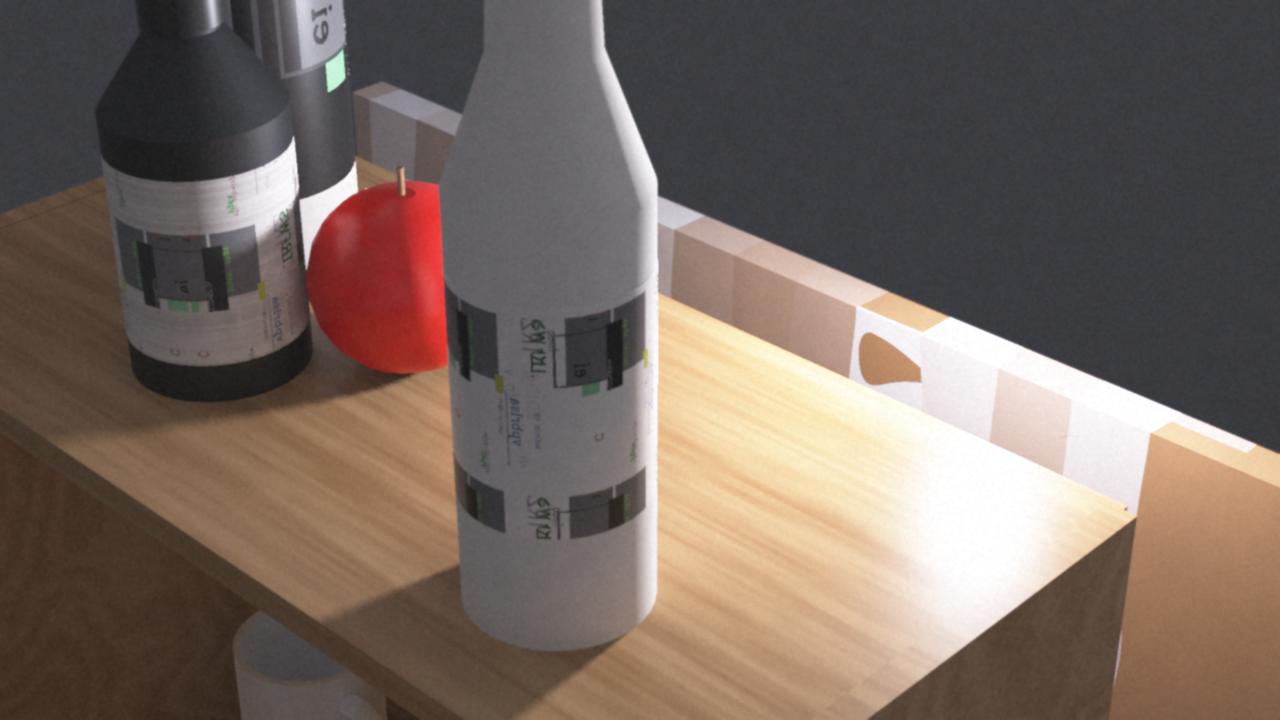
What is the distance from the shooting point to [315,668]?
3.396 feet

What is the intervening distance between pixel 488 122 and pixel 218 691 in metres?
0.573

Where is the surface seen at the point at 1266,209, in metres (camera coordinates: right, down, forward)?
(1.038, -0.249, 3.505)

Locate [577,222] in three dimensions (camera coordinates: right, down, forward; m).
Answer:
(-0.016, -0.036, 0.556)

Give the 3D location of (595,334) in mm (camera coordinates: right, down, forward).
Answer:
(-12, -7, 574)

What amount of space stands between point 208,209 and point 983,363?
0.325 metres

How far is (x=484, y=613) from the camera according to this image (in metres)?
0.629

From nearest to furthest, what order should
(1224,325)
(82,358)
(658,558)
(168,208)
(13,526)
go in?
(658,558) < (168,208) < (82,358) < (13,526) < (1224,325)

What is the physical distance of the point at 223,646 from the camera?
1044mm

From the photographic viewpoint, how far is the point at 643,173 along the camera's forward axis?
0.570 m

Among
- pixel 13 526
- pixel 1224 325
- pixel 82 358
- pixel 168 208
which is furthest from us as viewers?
pixel 1224 325

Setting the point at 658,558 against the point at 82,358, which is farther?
the point at 82,358

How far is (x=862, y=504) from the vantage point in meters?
0.690

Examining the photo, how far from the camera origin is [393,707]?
3.530 ft

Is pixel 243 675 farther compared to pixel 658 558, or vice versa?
pixel 243 675

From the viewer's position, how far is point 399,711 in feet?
3.521

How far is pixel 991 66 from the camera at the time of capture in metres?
4.039

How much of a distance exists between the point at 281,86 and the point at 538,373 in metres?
0.204

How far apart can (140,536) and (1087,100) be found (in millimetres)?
3153

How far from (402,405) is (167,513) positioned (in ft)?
0.317

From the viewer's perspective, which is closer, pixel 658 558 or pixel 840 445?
pixel 658 558

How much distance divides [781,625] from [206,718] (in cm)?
50.2

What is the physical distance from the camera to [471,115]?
22.08 inches
